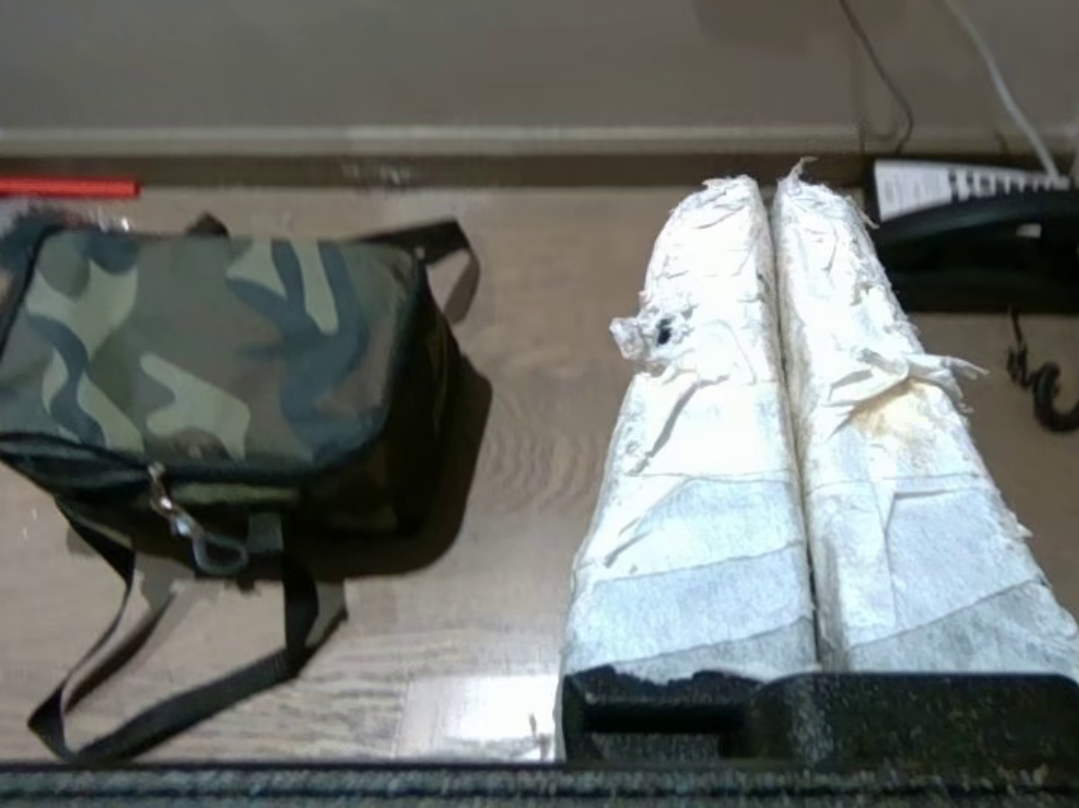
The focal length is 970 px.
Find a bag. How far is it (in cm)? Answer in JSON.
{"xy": [214, 381], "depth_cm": 70.2}
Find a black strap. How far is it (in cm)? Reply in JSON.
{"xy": [313, 614], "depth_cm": 73.4}
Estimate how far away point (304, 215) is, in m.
1.021
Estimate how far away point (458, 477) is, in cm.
83.8
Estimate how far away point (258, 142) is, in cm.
99.7
